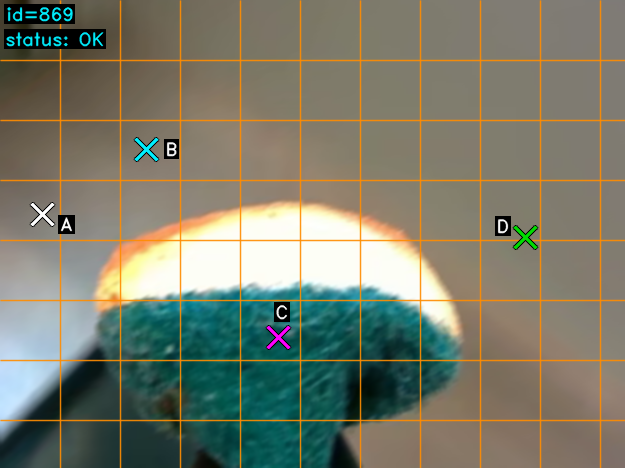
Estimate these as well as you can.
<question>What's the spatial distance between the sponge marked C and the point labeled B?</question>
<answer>Just about 42.8 centimeters.</answer>
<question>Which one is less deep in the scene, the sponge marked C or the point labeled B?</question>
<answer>The sponge marked C.</answer>
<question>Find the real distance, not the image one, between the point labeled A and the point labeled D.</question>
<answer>approx 43.6 centimeters</answer>
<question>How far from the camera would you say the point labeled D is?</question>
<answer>51.8 centimeters.</answer>
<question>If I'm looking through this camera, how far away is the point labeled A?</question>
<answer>Depth: 39.0 centimeters.</answer>
